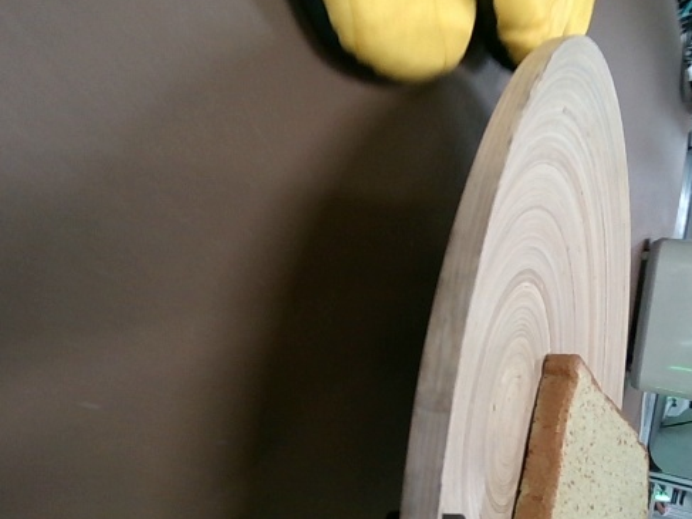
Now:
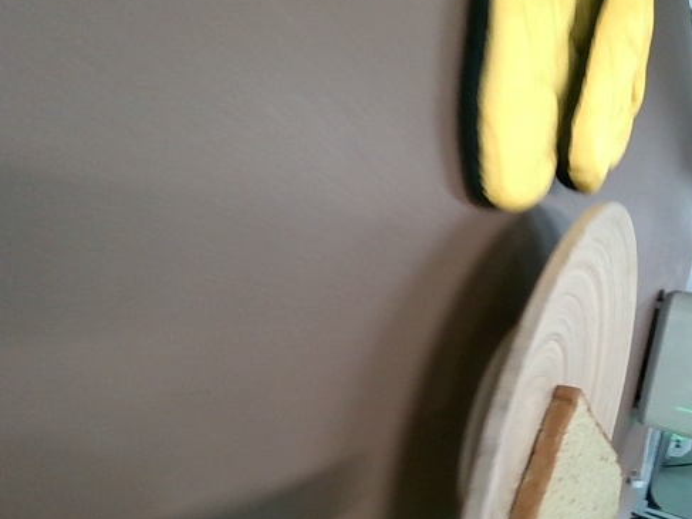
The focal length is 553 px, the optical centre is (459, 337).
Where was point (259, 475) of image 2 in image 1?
out of view
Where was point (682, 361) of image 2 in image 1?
[676, 316]
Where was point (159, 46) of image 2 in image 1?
out of view
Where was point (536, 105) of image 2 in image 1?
out of view
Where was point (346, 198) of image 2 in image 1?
out of view
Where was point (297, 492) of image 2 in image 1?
out of view
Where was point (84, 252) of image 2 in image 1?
out of view
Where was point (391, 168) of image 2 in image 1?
out of view
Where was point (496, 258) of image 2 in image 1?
[397, 169]
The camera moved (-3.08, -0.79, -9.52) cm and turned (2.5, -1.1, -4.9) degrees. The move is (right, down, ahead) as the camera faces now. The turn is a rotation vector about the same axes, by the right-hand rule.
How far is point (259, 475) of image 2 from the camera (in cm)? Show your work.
Same point in image 1: out of view, so can't triangulate
Estimated depth ≈ 15.7 cm
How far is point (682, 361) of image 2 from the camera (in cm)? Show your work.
Same point in image 1: (676, 316)
Lens distortion: small
Corrected for the turn = (676, 316) rotated by (-2.5, 1.1, 4.9) degrees = (688, 359)
Parallax in x = 688 - 682 = 6 px, too small to triangulate
Estimated depth ≈ 90.5 cm
